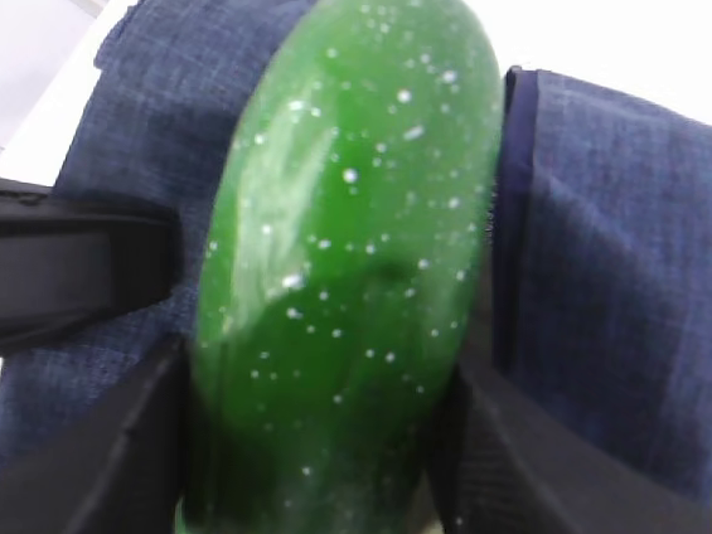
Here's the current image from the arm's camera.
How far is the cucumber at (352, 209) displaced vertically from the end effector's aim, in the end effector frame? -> 1.7 in up
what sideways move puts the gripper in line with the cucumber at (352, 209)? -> 0.2 in right
